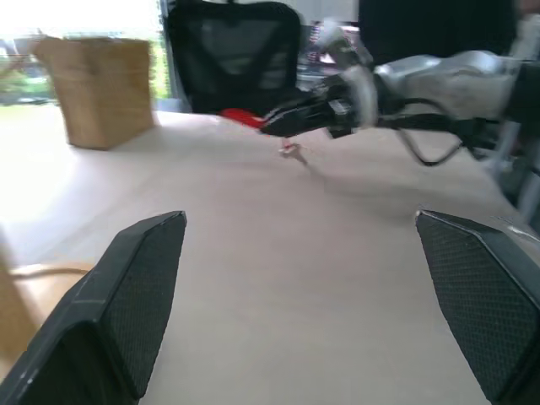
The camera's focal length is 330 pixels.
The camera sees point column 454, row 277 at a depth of 3.2 in.
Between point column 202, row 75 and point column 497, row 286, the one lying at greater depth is point column 202, row 75.
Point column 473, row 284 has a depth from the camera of 2.8 in.
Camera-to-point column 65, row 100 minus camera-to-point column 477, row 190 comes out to 3.4 in.
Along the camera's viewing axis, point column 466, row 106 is 13.4 in out.
